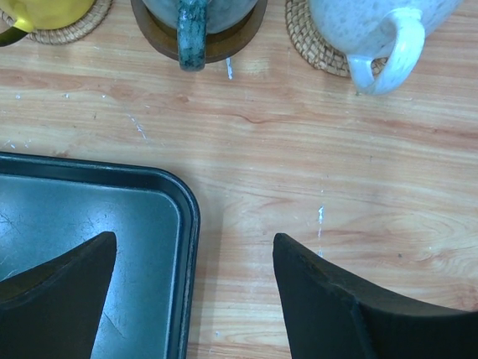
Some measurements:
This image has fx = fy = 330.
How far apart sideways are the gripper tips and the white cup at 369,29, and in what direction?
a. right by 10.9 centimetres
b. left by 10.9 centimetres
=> a. right by 10.9 centimetres
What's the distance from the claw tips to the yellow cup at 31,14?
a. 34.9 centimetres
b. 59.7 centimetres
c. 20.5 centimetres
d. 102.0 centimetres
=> c. 20.5 centimetres
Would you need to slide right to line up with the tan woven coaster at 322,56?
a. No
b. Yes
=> b. Yes
